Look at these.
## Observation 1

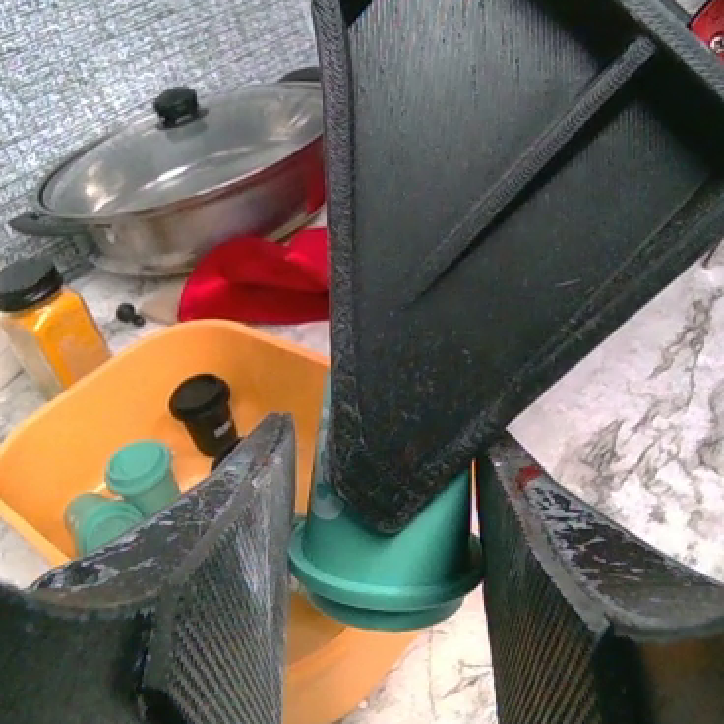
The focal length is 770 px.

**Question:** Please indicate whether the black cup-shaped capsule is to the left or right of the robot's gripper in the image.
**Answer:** Left

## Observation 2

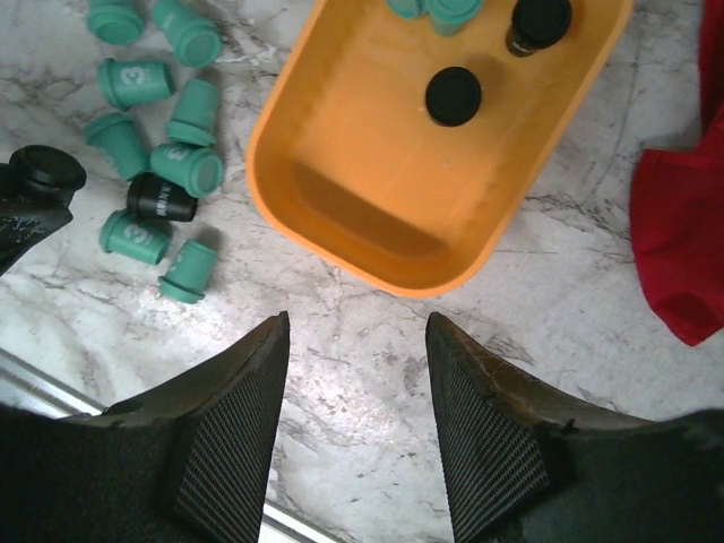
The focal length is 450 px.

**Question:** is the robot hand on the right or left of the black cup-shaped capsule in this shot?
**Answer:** Right

